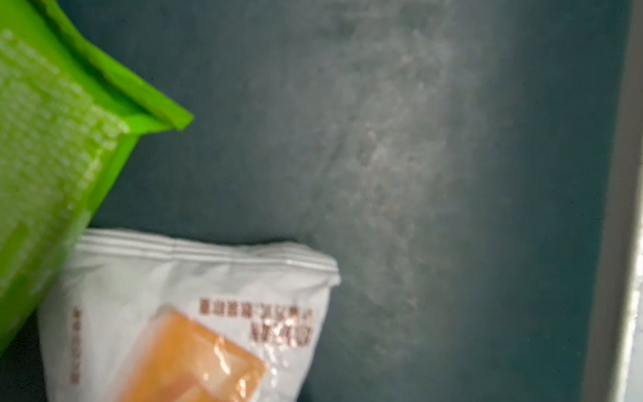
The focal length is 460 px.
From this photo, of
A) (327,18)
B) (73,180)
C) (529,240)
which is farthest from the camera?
(529,240)

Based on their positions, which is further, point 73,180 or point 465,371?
point 465,371

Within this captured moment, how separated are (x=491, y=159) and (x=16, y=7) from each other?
0.289ft

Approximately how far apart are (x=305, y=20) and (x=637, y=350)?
0.311ft

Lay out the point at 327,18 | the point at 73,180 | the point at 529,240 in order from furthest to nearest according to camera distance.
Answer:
the point at 529,240 → the point at 327,18 → the point at 73,180

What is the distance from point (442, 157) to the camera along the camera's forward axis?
0.098 m

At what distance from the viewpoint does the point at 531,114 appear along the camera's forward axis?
10.1 cm

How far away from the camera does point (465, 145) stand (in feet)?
0.323

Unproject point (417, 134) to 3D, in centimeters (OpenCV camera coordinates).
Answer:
(1.6, -1.2, 9.5)

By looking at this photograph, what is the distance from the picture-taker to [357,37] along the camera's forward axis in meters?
0.088

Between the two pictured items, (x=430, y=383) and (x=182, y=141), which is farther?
(x=430, y=383)

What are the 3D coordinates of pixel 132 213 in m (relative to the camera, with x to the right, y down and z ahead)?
(-0.036, 0.002, 0.081)

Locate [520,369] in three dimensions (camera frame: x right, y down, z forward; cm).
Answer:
(3.9, 3.3, 11.3)

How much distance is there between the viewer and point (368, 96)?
91 millimetres

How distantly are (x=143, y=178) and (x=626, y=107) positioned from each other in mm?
91

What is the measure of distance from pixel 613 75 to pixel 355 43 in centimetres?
4.9

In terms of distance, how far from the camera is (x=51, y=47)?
6.0 cm

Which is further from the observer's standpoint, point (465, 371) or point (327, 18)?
point (465, 371)

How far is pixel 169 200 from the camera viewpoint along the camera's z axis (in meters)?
0.082

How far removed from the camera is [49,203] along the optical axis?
0.202 ft

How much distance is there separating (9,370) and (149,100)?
0.193 ft

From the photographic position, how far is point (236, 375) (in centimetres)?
7.5

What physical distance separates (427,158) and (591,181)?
0.033 m
